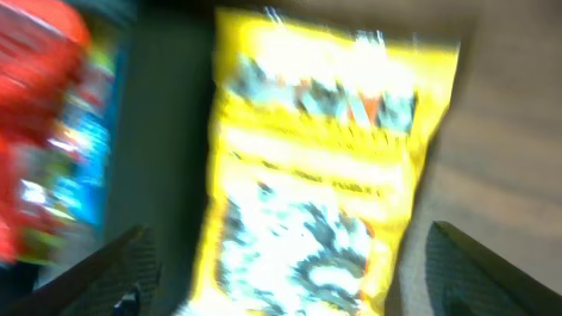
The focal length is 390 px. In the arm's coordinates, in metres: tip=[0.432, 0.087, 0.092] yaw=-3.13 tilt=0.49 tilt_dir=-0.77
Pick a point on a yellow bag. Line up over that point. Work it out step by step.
Yellow bag: at (332, 97)
Going straight down, the gripper lands at: (352, 176)
Error right in the image ≈ -0.010 m
Error up in the image ≈ 0.034 m
Image right, in the arm's axes = (cos(yaw), sin(yaw)) = (cos(-3.13), sin(-3.13)) = (-1.000, -0.012)
Image up, in the arm's axes = (-sin(yaw), cos(yaw)) = (0.012, -1.000)
Move = error right · image right + error up · image up = -0.010 · (-1.000, -0.012) + 0.034 · (0.012, -1.000) = (0.010, -0.034) m
Goal = tip + move = (0.432, 0.087) + (0.010, -0.034) = (0.442, 0.053) m
Length of the move = √(0.010² + (-0.034)²) = 0.035 m
Already lined up (within 0.02 m)? 0.035 ≥ 0.02, so no
